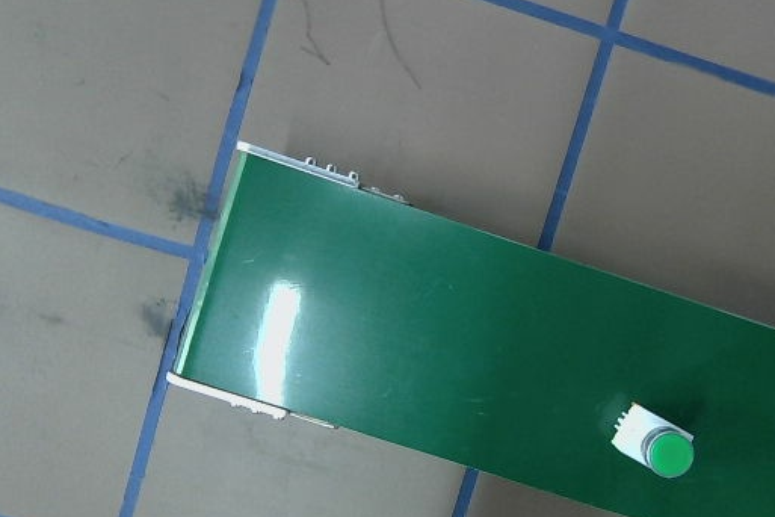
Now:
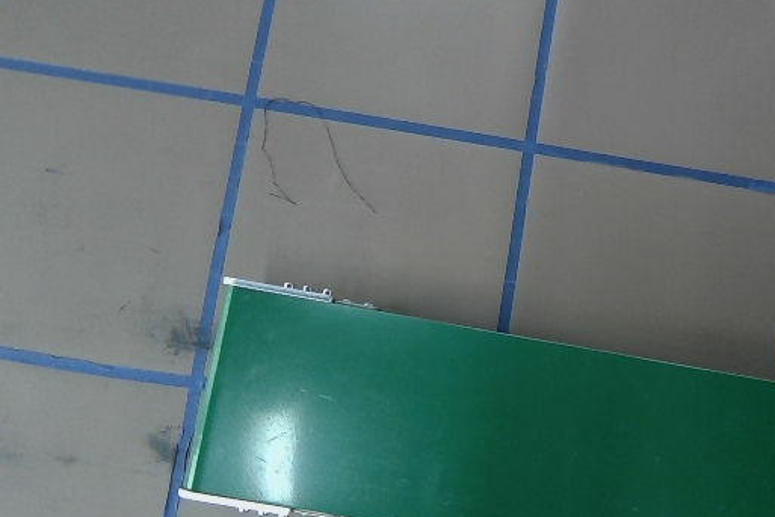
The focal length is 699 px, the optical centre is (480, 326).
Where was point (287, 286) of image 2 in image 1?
[309, 162]
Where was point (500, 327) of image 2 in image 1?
[542, 243]
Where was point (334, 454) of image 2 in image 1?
[341, 359]
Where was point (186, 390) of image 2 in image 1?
[186, 262]
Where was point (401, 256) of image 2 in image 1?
[442, 144]
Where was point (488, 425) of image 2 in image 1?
[515, 353]
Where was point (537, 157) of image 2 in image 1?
[616, 49]
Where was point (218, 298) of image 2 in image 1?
[230, 164]
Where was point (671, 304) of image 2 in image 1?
[738, 244]
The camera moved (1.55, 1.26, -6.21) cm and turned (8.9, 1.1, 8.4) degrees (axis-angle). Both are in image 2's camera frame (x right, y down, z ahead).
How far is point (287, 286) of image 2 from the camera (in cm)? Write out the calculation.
Match in image 1: (309, 162)
Lens distortion: small
Corrected for the turn = (309, 162) rotated by (-8.9, -1.1, -8.4) degrees = (285, 300)
Parallax in y = 300 − 286 = 14 px
Pixels from centre = 300 − 326 = -26 px
Depth = (focal length × move down − pixels from centre × move ahead) / parallax = (699 × 1.26 − (-26) × (-6.21)) / 14 = (880.74 − 161.46) / 14 = 719.28 / 14 = 51.4 cm
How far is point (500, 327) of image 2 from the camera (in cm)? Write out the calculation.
Match in image 1: (542, 243)
Lens distortion: small
Corrected for the turn = (542, 243) rotated by (-8.9, -1.1, -8.4) degrees = (523, 345)
Parallax in x = 523 − 500 = 23 px
Pixels from centre = 523 − 480 = 43 px
Depth = (focal length × move right − pixels from centre × move ahead) / parallax = (699 × 1.55 − 43 × (-6.21)) / 23 = (1083.45 − (-267.03)) / 23 = 1350.48 / 23 = 58.7 cm
